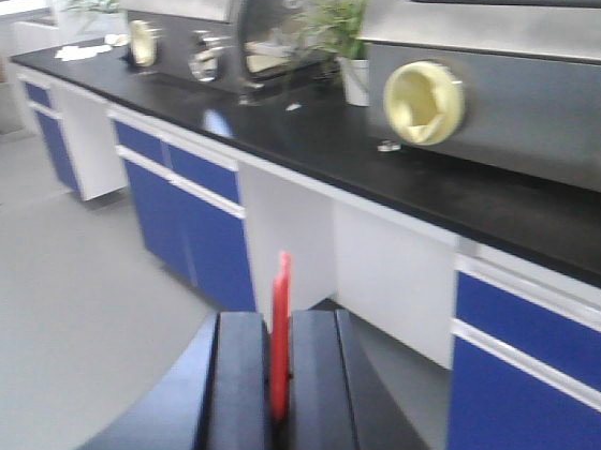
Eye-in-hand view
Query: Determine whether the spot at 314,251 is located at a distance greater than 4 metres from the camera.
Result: No.
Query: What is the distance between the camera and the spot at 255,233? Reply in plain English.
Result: Seen from the camera, the spot at 255,233 lies at a depth of 1.45 metres.
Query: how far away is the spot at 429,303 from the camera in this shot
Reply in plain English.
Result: The depth of the spot at 429,303 is 1.52 metres.
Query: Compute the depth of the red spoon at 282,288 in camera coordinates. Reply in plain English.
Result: The red spoon at 282,288 lies at roughly 0.11 metres from the camera.
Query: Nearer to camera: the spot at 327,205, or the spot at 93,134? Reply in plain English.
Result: When the spot at 327,205 and the spot at 93,134 are compared by distance to the camera, the closer is the spot at 327,205.
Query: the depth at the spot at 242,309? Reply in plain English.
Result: In this image, the depth of the spot at 242,309 is roughly 1.66 metres.
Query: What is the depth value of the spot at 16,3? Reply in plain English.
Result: The z-distance from the camera to the spot at 16,3 is 2.46 metres.
